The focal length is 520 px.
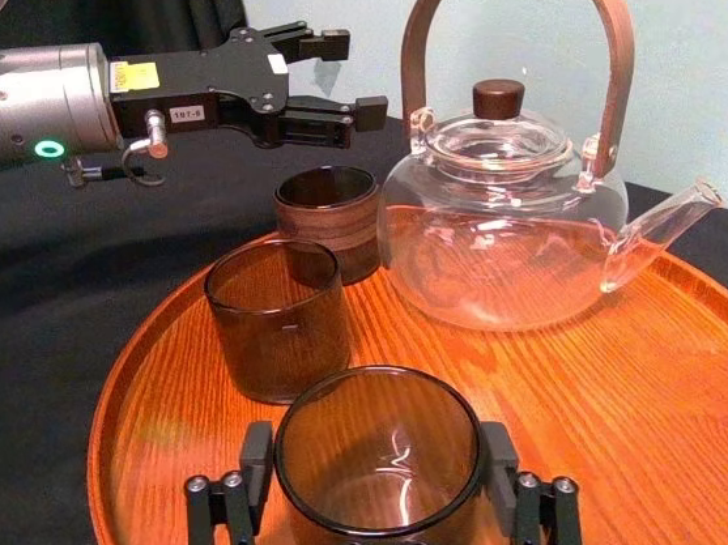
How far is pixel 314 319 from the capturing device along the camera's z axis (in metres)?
0.248

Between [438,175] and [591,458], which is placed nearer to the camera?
[591,458]

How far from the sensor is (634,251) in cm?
26.1

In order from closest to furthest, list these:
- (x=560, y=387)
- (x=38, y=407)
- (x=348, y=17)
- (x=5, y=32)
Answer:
(x=560, y=387)
(x=38, y=407)
(x=348, y=17)
(x=5, y=32)

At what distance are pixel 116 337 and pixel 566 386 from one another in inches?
10.74

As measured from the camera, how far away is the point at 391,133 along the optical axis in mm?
621

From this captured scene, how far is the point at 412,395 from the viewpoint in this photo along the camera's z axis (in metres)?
0.186

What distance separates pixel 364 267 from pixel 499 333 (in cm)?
10.1

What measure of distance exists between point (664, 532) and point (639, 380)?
8.1 centimetres

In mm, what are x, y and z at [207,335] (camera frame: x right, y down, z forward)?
(-96, 39, 314)

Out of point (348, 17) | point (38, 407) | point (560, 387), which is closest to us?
point (560, 387)

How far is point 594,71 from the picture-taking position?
1.486 feet

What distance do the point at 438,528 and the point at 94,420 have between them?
18.2 centimetres

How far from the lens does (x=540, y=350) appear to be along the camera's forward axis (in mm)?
278

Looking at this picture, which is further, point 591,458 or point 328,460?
point 591,458

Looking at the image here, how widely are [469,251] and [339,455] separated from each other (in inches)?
5.24

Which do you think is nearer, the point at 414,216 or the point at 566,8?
the point at 414,216

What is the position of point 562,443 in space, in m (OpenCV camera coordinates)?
(0.088, 0.076, 0.227)

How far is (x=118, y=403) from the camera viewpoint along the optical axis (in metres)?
0.266

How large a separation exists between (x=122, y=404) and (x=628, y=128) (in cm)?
44.4

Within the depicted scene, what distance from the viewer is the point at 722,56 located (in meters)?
0.374

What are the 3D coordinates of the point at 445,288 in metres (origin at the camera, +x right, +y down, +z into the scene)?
(0.045, 0.009, 0.287)

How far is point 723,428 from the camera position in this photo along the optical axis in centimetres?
22.6
